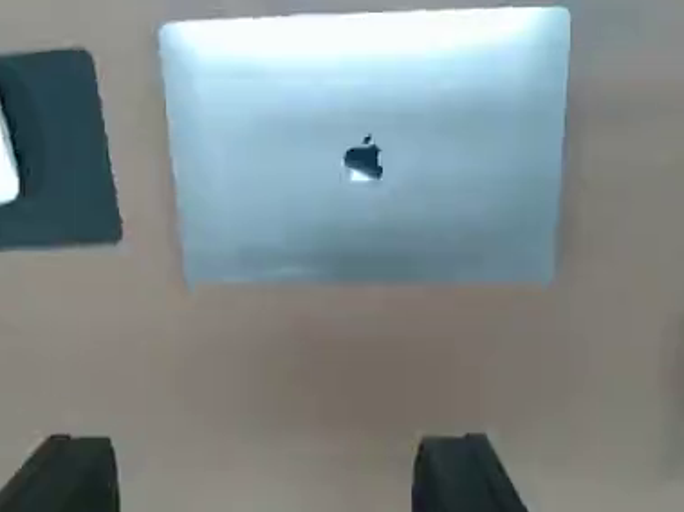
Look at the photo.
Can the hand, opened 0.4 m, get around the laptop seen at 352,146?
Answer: yep
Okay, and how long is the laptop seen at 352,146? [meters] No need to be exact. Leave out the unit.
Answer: 0.31
